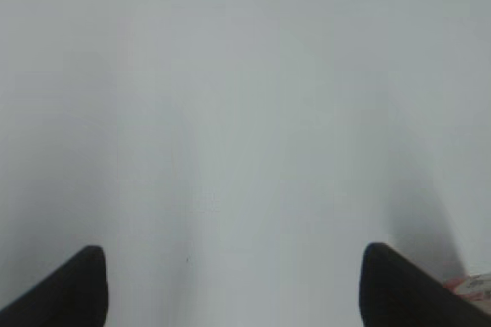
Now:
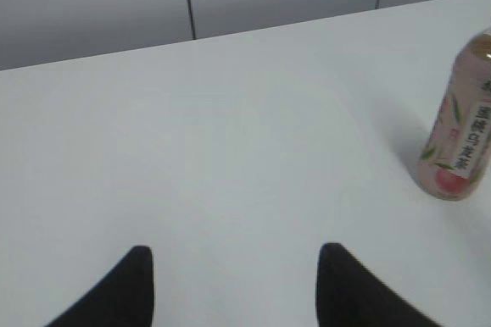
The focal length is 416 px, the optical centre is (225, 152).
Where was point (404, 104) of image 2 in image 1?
[413, 165]
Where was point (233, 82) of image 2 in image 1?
[185, 62]
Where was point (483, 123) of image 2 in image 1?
out of view
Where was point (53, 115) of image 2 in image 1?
out of view
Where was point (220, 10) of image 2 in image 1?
out of view
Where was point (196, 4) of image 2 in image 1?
out of view
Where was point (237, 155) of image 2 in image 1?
[166, 215]
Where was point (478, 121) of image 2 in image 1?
out of view
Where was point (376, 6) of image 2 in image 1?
out of view
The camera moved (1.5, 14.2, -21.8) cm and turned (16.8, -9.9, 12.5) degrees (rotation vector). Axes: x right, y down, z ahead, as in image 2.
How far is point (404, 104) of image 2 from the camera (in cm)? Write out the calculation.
Match in image 1: (413, 165)
Lens distortion: small
With the camera's turn undone = (413, 165) rotated by (-16.8, 9.9, -12.5) degrees = (531, 242)
Shift in y = 242 - 104 = 138 px
Pixels from centre = 242 - 152 = 90 px
Depth = (focal length * move down - pixels from centre * move ahead) / shift = (416 * 14.2 - 90 * (-21.8)) / 138 = (5907.2 - (-1962)) / 138 = 7869.2 / 138 = 57.0 cm
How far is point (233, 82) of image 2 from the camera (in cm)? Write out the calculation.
Match in image 1: (185, 62)
Lens distortion: small
With the camera's turn undone = (185, 62) rotated by (-16.8, 9.9, -12.5) degrees = (252, 188)
Shift in y = 188 - 82 = 106 px
Pixels from centre = 188 - 152 = 36 px
Depth = (focal length * move down - pixels from centre * move ahead) / shift = (416 * 14.2 - 36 * (-21.8)) / 106 = (5907.2 - (-784.8)) / 106 = 6692 / 106 = 63.1 cm
